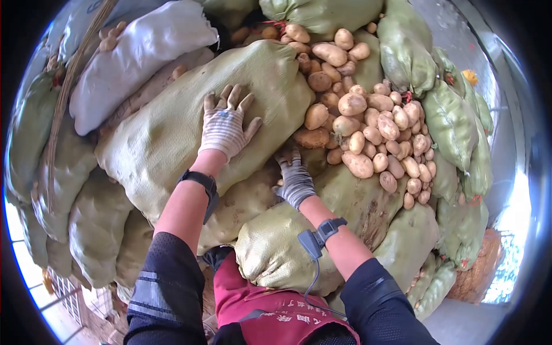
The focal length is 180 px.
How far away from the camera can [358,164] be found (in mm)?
468

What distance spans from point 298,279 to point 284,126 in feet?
1.274

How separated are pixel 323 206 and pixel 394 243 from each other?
378mm

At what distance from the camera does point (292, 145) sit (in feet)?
1.605

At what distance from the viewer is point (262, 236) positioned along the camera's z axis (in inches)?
17.47

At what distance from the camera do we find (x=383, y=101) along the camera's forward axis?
479 mm

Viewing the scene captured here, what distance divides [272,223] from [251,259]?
11.6cm

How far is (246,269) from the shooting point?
0.432 m

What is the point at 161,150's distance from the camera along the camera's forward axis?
325 millimetres

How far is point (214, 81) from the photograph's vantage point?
35.2cm

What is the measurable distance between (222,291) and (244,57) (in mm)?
622

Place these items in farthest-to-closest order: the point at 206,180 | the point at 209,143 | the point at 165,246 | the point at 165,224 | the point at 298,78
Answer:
the point at 298,78 > the point at 209,143 > the point at 206,180 > the point at 165,224 > the point at 165,246

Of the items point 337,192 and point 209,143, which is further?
point 337,192

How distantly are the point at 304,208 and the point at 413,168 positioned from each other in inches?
18.56

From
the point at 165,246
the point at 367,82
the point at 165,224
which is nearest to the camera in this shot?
the point at 165,246

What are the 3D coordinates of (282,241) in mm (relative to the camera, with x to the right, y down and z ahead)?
(24, 163, 428)

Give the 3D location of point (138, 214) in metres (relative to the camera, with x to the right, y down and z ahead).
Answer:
(-0.550, 0.152, 0.555)

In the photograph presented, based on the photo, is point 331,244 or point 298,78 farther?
point 298,78

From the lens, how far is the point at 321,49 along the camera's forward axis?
43.7 centimetres

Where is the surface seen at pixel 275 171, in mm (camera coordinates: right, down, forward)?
(6, -17, 502)

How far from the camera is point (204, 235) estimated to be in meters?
0.526

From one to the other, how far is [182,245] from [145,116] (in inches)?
12.93
